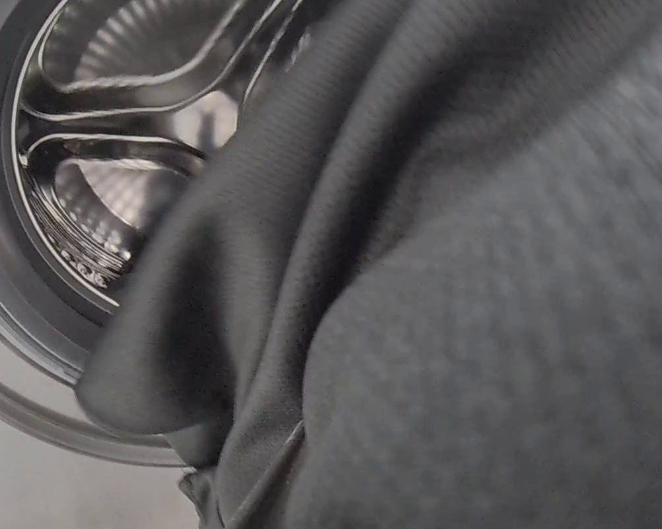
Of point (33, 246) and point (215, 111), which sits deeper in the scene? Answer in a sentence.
From the camera's viewpoint, the farther of point (33, 246) and point (215, 111) is point (215, 111).
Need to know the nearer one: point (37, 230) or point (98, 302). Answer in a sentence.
In this photo, of point (37, 230) and point (98, 302), the one closer to the camera is point (37, 230).
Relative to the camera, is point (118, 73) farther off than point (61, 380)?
Yes.
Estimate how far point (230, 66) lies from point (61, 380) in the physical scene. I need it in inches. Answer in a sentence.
The direct distance between point (61, 380) and point (230, 66) works out to 14.4 in.
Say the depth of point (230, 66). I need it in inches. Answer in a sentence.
In camera coordinates, point (230, 66) has a depth of 14.3 in.
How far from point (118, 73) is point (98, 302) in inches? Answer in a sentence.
The real-world distance between point (98, 302) and point (118, 73) is approximately 11.1 in.
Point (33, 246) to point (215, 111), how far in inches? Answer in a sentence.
The distance from point (33, 246) to point (215, 111) is 10.8 in.
